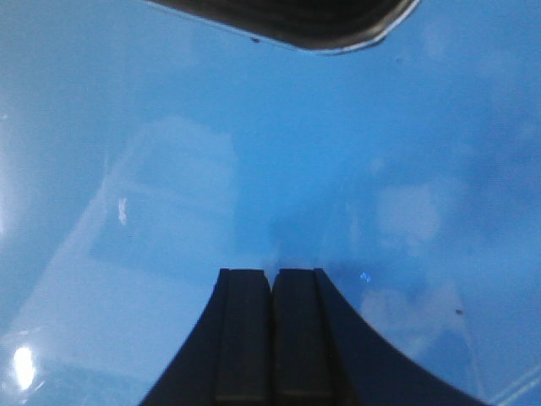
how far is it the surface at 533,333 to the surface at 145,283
0.149 meters

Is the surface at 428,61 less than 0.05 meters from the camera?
no

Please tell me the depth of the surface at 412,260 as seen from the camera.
0.139 meters

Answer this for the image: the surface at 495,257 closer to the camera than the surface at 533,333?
yes

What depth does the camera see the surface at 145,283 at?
0.152 meters

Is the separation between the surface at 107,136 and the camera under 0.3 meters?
yes

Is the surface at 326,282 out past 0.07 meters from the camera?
yes

